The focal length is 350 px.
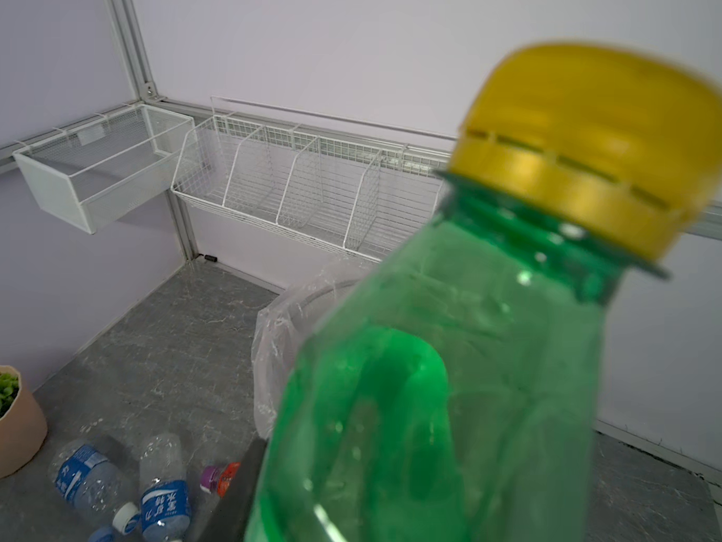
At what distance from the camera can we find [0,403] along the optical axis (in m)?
0.49

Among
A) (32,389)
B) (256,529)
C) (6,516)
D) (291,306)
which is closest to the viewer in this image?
(256,529)

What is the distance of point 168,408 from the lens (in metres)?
0.63

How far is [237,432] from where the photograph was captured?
614 mm

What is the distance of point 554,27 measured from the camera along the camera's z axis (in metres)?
0.42

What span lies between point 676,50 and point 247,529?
54.4cm

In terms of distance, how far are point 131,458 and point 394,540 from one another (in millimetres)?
685

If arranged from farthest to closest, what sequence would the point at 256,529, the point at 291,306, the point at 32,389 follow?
the point at 32,389 > the point at 291,306 > the point at 256,529

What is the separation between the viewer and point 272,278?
2.916ft

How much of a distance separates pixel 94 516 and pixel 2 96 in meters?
0.62

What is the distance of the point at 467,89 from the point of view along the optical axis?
1.589 ft

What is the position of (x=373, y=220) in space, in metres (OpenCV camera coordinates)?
(0.020, -0.090, 0.664)

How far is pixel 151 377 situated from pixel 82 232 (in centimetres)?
32.1

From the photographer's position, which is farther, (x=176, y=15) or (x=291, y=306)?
(x=176, y=15)

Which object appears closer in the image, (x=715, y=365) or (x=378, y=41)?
(x=378, y=41)

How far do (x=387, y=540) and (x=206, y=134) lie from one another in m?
0.78

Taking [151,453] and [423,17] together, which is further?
[151,453]

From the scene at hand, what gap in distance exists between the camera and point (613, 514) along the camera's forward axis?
1.947ft

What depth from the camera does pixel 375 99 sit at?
0.54m

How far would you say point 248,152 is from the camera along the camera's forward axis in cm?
68.7

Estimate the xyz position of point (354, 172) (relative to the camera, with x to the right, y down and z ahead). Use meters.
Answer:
(-0.014, -0.164, 0.625)

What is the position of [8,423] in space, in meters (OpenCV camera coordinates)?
(-0.534, 0.217, 0.480)

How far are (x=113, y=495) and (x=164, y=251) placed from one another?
0.56 metres
